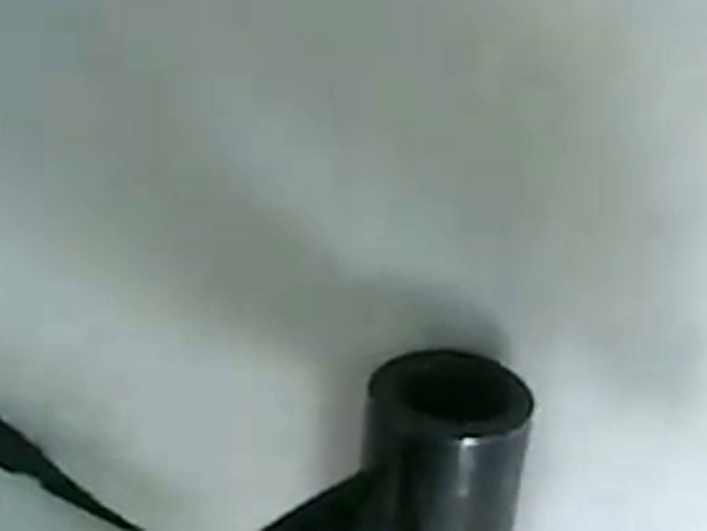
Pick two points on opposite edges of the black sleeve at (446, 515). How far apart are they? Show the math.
True span ≈ 1.6 cm
Endpoints: (372, 509), (514, 522)
Apparent span = √((514 - 372)² + (522 - 509)²) = 143 px
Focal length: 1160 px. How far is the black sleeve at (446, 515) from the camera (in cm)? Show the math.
Depth = focal length · true span / apparent span = 1160 · 1.6 / 143 = 13.0 cm
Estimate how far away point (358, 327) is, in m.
0.131
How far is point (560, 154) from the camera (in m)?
0.118
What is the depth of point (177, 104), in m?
0.120
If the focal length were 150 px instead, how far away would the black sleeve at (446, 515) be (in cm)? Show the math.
Depth = focal length · true span / apparent span = 150 · 1.6 / 143 = 1.7 cm
